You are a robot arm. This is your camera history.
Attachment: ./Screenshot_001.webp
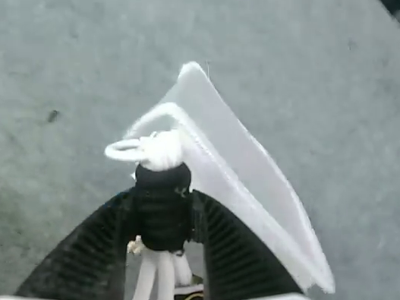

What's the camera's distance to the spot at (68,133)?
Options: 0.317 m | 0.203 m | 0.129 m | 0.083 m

0.317 m

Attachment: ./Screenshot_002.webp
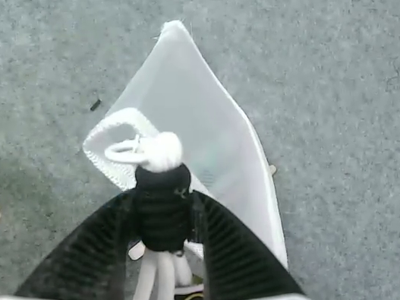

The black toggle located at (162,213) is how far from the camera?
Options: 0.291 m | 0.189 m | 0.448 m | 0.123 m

0.123 m

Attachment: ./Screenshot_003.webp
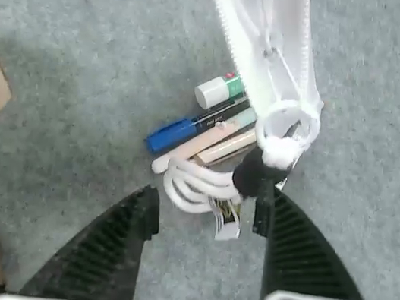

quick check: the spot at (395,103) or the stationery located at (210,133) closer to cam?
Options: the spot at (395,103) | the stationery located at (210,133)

the stationery located at (210,133)

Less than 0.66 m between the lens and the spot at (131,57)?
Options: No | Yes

Yes

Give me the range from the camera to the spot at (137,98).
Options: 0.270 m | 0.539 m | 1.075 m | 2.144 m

0.270 m

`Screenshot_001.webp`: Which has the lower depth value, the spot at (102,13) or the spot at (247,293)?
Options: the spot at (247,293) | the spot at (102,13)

the spot at (247,293)

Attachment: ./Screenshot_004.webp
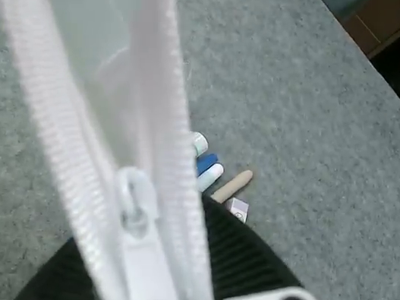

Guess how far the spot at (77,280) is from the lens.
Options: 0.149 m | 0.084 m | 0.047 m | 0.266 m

0.084 m

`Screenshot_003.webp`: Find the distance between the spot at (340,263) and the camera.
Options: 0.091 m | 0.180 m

0.091 m

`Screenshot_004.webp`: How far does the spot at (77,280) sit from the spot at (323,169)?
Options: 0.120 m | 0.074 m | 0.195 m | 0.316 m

0.316 m

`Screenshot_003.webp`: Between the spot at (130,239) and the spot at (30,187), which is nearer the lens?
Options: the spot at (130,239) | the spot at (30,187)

the spot at (130,239)

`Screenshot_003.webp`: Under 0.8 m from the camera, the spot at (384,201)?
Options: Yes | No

Yes

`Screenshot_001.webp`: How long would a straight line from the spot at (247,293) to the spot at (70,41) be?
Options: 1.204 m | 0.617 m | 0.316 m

0.316 m

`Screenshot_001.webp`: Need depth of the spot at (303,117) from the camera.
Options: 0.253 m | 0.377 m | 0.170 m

0.377 m

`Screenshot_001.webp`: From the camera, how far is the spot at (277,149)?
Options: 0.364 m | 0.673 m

0.364 m

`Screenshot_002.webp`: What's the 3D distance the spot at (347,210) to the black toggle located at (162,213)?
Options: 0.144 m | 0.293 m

0.293 m

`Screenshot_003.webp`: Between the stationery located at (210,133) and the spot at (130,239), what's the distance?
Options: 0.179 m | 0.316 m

0.179 m

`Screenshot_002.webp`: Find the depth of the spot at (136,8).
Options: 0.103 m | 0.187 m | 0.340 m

0.340 m

